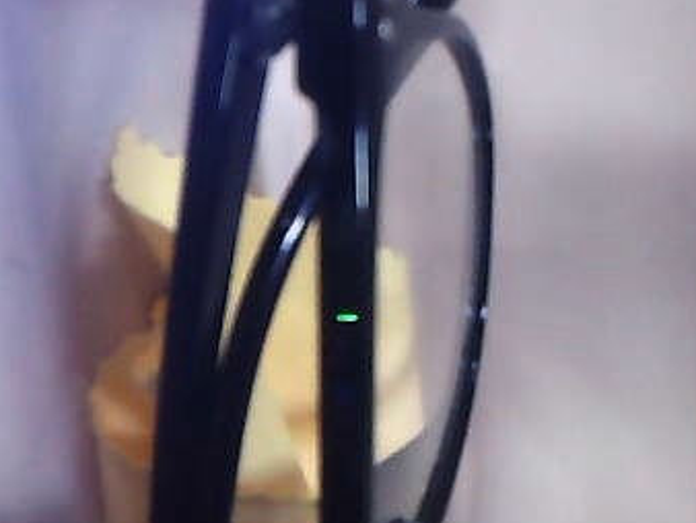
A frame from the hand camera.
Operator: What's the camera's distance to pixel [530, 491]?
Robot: 170 mm
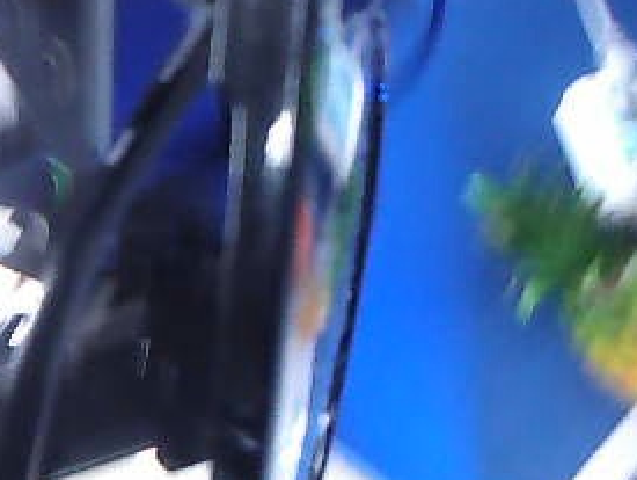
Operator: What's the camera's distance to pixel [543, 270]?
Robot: 668 mm
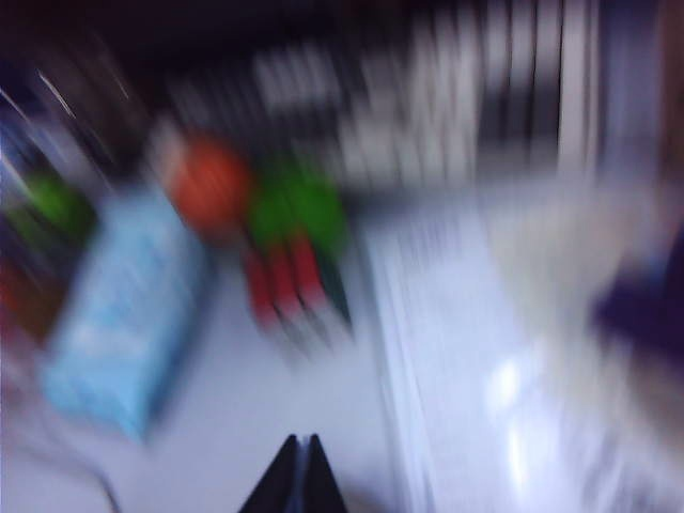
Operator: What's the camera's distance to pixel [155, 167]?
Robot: 530 mm
